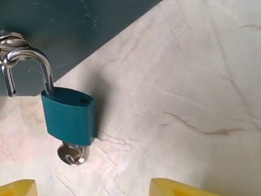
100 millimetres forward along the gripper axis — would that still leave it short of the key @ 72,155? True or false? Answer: False
